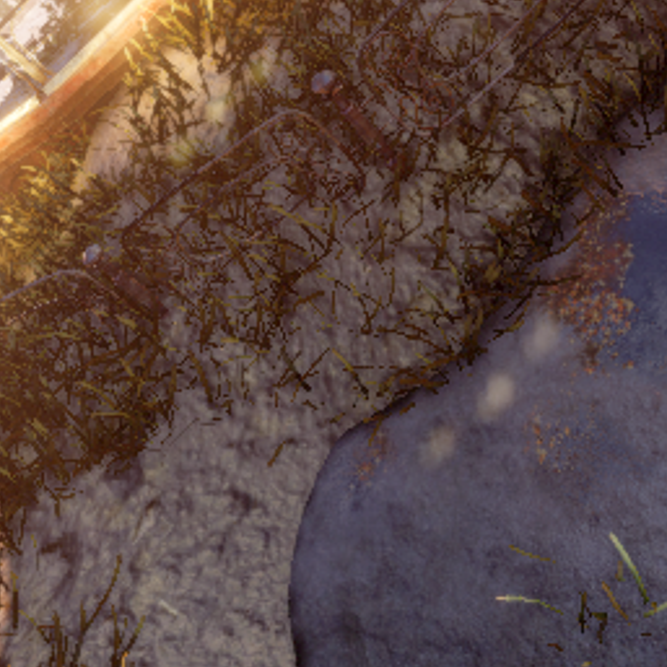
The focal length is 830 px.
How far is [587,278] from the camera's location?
14.8 ft

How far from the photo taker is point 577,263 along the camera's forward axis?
4627 mm

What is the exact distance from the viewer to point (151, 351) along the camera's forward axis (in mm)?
5902

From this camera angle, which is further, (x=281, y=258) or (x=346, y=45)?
(x=346, y=45)

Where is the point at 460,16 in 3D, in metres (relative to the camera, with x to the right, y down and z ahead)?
(0.82, -2.06, 5.15)

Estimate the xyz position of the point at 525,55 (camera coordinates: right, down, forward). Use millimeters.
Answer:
(1202, -1756, 5014)

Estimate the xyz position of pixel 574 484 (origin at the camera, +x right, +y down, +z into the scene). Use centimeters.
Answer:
(110, 66, 391)

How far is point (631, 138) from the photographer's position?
4.88m

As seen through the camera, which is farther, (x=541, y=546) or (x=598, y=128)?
(x=598, y=128)

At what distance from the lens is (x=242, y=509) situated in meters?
5.11

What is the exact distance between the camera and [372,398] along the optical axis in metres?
5.06

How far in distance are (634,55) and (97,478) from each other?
14.6 feet

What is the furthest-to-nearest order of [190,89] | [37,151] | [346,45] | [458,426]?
[37,151] → [190,89] → [346,45] → [458,426]

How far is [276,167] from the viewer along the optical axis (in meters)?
5.63

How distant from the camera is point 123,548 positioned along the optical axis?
522 cm

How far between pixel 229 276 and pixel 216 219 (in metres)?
0.42

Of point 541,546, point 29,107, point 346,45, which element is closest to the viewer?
point 541,546

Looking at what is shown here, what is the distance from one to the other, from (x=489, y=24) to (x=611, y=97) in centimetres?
90

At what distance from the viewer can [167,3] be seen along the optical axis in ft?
23.8

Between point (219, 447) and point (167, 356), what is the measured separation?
81cm

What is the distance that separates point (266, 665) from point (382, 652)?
688 millimetres

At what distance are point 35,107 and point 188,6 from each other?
1730 millimetres
